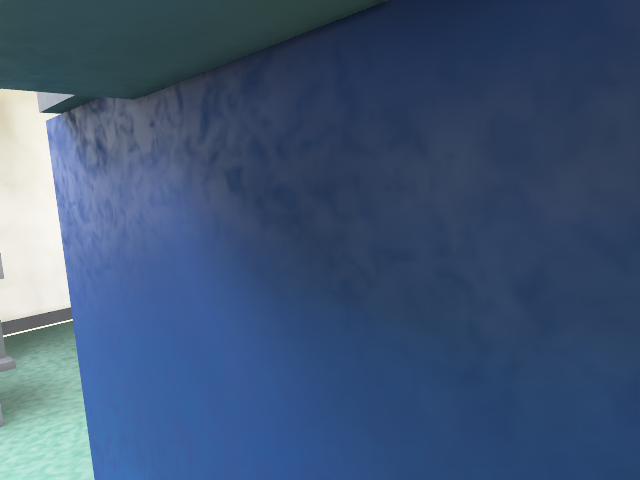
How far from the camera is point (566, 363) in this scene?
270mm

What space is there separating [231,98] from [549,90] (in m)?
0.280

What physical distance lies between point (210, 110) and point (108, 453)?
23.97 inches

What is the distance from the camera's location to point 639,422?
249 mm

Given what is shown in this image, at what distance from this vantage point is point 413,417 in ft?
1.141

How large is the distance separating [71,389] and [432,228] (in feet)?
11.004

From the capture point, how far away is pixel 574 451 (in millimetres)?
273

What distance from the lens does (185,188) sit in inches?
20.25

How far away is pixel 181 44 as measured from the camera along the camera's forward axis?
1.231 feet

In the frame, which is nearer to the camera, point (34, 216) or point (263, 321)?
point (263, 321)

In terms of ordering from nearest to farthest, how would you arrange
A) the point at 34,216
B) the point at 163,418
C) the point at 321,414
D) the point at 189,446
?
the point at 321,414, the point at 189,446, the point at 163,418, the point at 34,216

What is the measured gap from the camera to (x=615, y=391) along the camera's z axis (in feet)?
0.836

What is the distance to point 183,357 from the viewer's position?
1.855 feet

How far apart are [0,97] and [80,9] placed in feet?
17.163

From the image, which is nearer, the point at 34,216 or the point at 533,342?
the point at 533,342

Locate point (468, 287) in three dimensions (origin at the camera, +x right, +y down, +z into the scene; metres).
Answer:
(0.095, 0.030, 0.305)

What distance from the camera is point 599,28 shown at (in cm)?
23.8

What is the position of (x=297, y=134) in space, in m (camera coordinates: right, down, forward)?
(-0.018, -0.086, 0.390)

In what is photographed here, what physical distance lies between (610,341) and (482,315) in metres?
0.070

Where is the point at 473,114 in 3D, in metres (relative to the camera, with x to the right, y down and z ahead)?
(0.092, -0.075, 0.288)

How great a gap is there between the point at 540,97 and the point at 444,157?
0.213 feet

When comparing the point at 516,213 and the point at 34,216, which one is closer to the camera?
the point at 516,213

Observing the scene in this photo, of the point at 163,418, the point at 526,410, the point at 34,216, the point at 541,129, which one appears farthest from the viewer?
the point at 34,216
